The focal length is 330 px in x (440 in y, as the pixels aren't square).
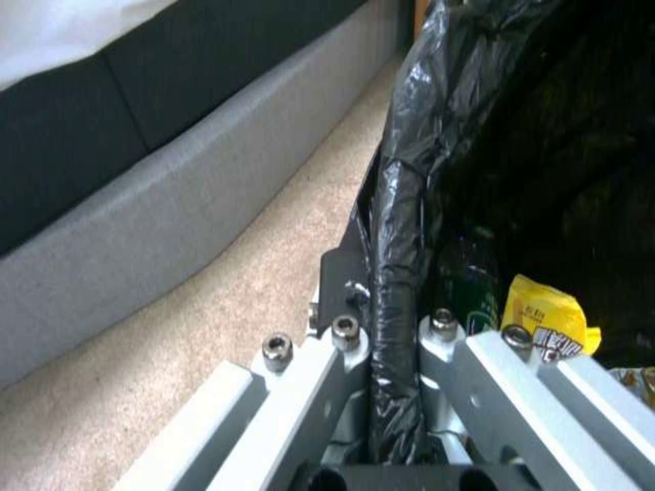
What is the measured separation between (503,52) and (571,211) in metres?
0.163

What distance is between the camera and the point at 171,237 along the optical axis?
20.77 inches

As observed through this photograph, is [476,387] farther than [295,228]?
No

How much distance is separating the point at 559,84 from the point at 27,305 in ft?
2.019

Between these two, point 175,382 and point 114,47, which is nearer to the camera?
point 114,47

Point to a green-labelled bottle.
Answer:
(477, 299)

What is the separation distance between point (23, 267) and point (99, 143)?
154 millimetres

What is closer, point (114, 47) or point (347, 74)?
point (114, 47)

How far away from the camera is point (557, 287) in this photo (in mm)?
244

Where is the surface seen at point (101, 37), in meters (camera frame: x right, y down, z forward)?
(-0.263, -0.185, 0.383)

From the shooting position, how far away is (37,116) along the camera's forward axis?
37.2 centimetres

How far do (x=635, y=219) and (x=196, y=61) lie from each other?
0.503 metres

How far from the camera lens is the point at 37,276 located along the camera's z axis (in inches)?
17.28

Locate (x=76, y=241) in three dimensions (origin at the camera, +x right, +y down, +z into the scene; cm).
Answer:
(-34.0, -0.7, 44.6)

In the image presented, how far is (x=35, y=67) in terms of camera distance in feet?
1.168

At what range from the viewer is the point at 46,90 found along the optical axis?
0.369m

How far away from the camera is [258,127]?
0.577 m

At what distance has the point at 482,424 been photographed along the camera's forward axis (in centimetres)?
7.9

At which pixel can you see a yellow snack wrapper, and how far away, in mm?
[546,322], 243 mm
